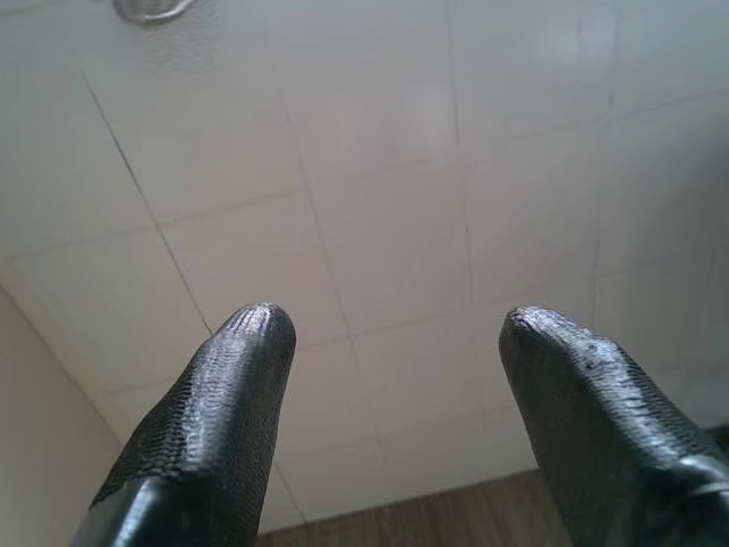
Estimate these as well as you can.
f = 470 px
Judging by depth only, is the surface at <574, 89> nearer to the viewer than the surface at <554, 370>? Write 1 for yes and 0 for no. 0
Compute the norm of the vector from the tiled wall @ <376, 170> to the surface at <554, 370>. ~52.3 cm
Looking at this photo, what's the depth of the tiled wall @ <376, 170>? ~58.0 cm
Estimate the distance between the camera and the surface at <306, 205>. ~59.4 cm
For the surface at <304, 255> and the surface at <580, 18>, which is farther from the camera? the surface at <304, 255>
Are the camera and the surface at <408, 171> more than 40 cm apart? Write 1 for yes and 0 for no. 1
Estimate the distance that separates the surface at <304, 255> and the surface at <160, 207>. ~19.0 cm
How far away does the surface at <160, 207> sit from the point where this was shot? ~57.5 cm
